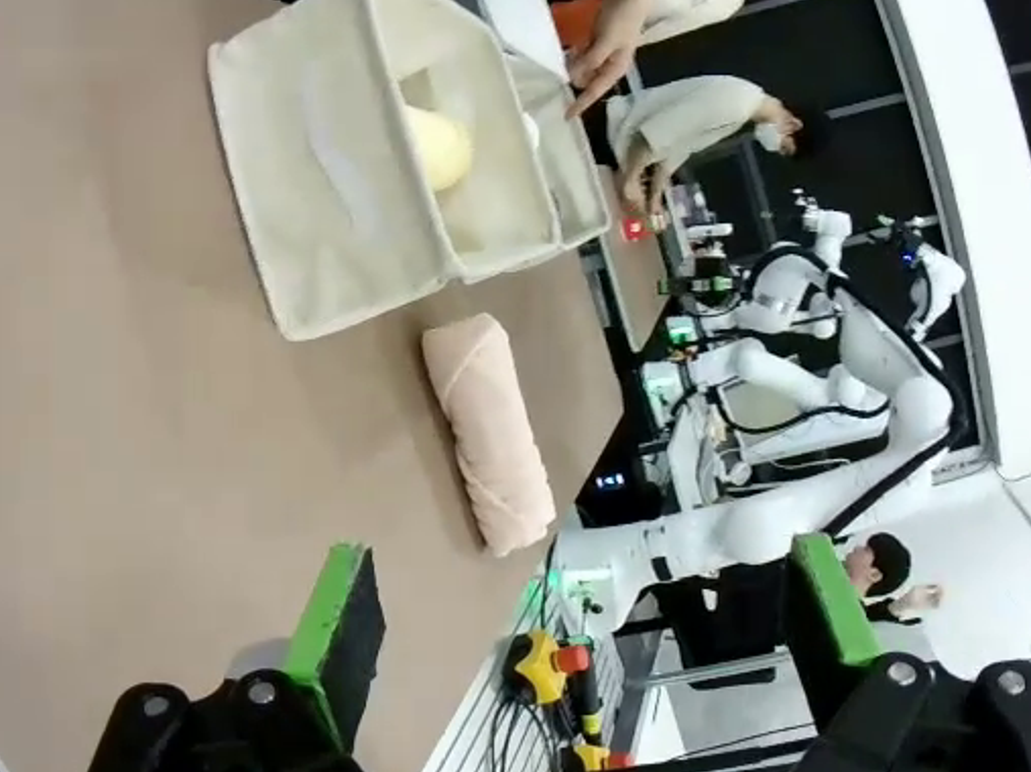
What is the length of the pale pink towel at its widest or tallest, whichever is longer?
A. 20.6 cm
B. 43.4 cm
A.
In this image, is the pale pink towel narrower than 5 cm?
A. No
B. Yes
A.
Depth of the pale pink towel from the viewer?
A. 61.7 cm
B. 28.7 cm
A.
